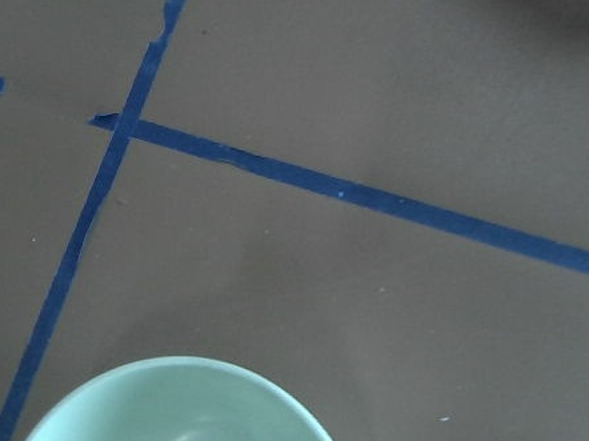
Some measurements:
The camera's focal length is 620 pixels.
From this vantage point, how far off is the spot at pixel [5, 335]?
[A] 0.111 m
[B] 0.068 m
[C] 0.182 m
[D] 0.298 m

D

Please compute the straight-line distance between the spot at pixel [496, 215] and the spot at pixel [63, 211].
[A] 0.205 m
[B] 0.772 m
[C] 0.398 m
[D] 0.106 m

A

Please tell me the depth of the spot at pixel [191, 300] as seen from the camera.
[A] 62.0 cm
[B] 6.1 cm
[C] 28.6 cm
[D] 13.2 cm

C

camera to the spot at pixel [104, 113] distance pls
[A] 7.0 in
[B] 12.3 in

B

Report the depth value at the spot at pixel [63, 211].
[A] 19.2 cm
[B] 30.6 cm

B

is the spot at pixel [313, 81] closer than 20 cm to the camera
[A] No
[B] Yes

A

